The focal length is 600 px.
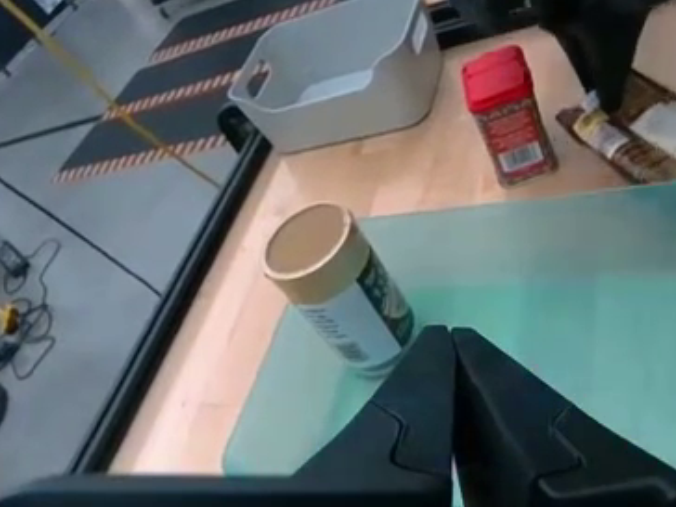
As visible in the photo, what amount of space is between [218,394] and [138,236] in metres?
2.104

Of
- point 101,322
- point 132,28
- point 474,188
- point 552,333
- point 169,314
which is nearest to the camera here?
point 552,333

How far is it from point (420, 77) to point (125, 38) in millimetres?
4247

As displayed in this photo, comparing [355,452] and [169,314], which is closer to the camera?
[355,452]

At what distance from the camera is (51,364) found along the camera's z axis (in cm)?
213.8

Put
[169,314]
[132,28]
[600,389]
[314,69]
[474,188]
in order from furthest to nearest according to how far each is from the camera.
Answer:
[132,28], [314,69], [169,314], [474,188], [600,389]

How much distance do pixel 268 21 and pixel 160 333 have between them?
3096 mm

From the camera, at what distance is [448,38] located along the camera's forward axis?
627 mm

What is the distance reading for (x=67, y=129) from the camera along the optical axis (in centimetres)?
365.4

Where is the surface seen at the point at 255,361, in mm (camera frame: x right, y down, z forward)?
(-61, 82, 464)

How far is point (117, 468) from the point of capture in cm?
45.6

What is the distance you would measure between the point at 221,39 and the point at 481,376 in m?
3.649

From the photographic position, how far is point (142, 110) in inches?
129.42

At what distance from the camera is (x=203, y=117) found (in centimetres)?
288.6

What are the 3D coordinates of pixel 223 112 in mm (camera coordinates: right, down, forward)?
(-128, -161, 703)

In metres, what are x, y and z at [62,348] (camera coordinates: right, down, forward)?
(-0.949, 0.329, 2.172)

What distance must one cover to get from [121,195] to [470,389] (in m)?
2.838

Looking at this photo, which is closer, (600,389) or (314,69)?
(600,389)

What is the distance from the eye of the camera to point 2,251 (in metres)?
2.856

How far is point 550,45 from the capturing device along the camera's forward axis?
21.77 inches

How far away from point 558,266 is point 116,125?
10.819 feet

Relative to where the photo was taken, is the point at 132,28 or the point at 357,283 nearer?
the point at 357,283

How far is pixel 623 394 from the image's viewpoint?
0.311 m
